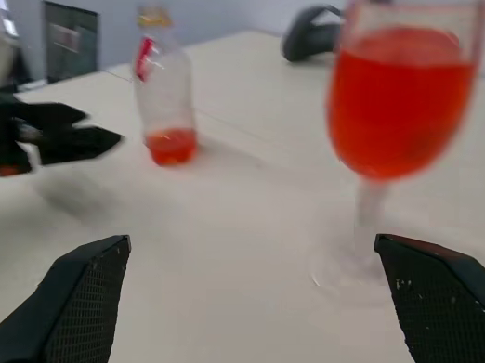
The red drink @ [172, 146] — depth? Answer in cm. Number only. 38.0
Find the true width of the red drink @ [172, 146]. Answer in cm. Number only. 5.1
